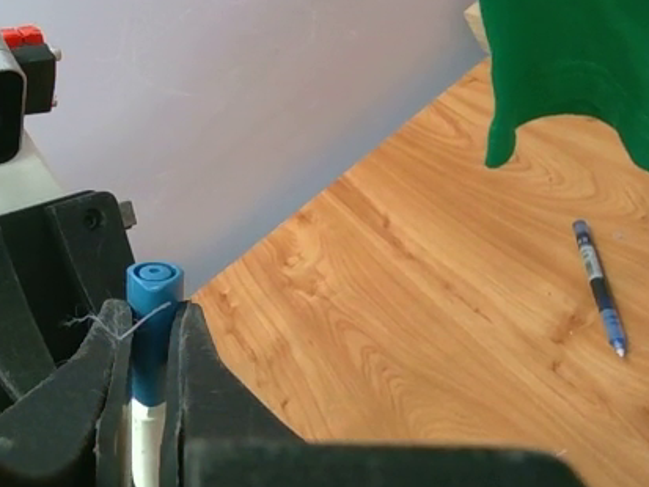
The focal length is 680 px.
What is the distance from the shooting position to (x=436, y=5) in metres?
0.74

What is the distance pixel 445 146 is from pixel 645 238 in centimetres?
22.3

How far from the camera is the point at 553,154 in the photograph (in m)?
0.61

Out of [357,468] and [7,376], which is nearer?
[357,468]

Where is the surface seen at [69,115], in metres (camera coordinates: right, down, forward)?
(-0.251, -0.128, 0.636)

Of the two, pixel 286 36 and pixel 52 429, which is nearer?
pixel 52 429

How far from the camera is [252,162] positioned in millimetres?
738

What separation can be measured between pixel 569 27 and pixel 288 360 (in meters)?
0.40

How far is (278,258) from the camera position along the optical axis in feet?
2.31

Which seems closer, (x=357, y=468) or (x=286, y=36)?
(x=357, y=468)

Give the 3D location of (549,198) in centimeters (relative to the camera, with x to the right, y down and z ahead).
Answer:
(17.3, -3.6, 58.2)

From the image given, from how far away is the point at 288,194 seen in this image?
772 mm

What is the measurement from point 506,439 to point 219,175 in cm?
40.4

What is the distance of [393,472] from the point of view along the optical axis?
34 mm

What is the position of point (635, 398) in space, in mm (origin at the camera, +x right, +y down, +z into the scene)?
(178, 91, 442)

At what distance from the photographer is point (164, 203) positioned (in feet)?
2.35

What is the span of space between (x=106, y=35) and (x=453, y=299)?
39.4cm

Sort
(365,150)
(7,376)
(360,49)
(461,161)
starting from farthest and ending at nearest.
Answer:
(365,150), (360,49), (461,161), (7,376)

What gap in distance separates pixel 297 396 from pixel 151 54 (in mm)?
354

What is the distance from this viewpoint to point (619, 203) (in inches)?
21.45

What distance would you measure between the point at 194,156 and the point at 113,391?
637mm

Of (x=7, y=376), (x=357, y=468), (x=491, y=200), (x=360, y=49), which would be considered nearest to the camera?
(x=357, y=468)

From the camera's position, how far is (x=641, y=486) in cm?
40.7
